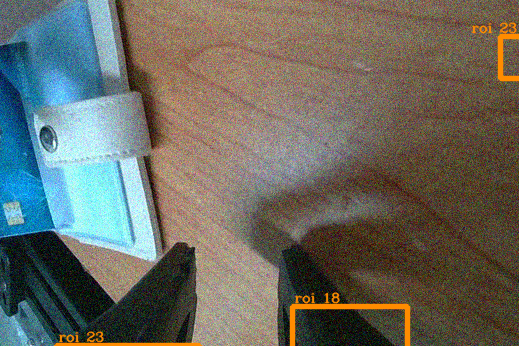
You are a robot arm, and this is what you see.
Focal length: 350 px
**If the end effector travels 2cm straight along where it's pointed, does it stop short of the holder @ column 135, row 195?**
yes

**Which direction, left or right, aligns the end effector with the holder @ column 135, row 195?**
Pretty sure it's left.

